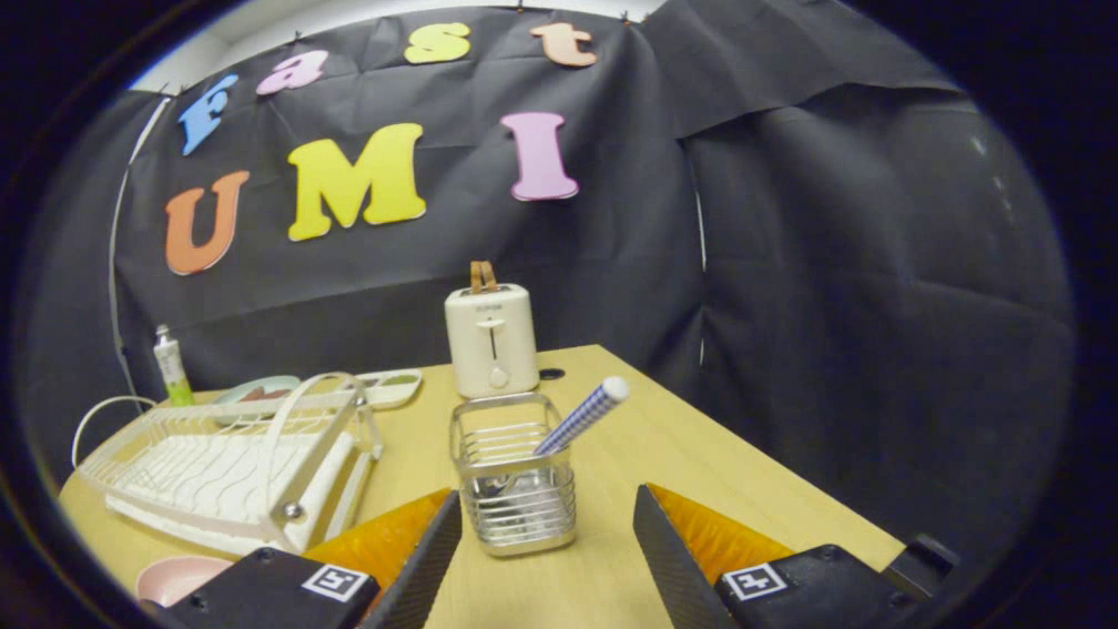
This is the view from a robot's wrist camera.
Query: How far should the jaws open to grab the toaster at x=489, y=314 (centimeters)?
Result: 11.7 centimeters
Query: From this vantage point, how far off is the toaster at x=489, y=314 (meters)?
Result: 0.464 meters
